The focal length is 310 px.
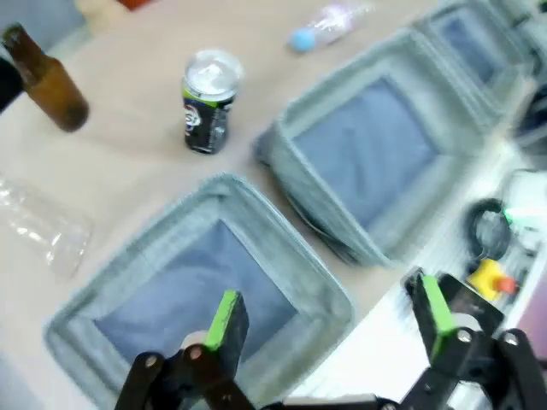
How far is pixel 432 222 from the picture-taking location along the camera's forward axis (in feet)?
1.12

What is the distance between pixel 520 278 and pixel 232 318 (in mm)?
853

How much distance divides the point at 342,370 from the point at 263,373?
24.2 cm

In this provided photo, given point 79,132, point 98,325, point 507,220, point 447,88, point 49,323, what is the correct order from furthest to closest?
1. point 507,220
2. point 447,88
3. point 79,132
4. point 98,325
5. point 49,323

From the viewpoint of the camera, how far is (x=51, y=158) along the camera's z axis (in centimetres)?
34.4

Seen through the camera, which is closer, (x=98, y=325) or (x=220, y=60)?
(x=220, y=60)

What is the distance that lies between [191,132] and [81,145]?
0.17 m

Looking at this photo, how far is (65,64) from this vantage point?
0.37 meters

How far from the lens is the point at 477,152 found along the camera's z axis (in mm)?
387

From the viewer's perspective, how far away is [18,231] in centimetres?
31.7

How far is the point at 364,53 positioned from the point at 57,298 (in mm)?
490

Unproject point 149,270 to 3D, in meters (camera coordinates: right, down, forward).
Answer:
(-0.146, 0.071, 0.341)

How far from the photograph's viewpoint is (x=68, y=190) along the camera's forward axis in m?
0.34

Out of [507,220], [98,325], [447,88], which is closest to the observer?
[98,325]

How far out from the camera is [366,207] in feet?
1.34

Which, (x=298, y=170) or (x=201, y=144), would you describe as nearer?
(x=298, y=170)

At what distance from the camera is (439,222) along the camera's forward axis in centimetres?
34.3

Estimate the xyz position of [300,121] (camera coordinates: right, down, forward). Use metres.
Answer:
(0.034, -0.114, 0.389)

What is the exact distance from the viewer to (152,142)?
37.5 cm

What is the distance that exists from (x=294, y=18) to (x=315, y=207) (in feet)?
1.10

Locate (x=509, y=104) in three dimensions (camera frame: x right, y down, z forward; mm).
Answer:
(418, -186, 414)

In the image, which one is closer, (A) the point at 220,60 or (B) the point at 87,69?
(A) the point at 220,60

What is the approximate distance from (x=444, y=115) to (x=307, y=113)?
0.774 feet
